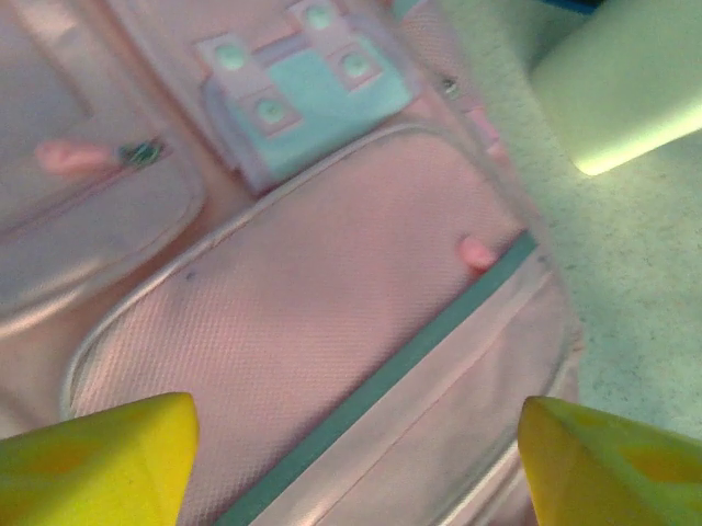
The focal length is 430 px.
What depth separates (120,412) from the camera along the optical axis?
0.081 metres

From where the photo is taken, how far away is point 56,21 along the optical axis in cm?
19.8

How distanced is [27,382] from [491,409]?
0.201 metres

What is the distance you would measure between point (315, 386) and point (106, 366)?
0.082m

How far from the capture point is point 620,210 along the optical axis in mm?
397

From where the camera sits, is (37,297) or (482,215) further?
(482,215)

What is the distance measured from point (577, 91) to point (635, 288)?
18.1 cm

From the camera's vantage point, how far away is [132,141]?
0.193m

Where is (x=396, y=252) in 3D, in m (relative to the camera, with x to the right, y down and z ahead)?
(0.023, -0.005, 0.217)

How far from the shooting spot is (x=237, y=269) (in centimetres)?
18.9

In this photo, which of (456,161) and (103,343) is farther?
(456,161)

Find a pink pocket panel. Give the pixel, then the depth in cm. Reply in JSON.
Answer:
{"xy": [319, 363], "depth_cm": 18.9}

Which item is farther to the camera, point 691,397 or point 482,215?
point 691,397

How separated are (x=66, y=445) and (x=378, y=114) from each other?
0.216 metres

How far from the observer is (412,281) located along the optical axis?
0.215 m

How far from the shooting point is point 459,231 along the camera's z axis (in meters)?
0.236

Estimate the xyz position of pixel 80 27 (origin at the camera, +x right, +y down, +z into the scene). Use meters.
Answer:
(-0.129, -0.112, 0.201)

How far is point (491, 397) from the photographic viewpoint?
0.213m
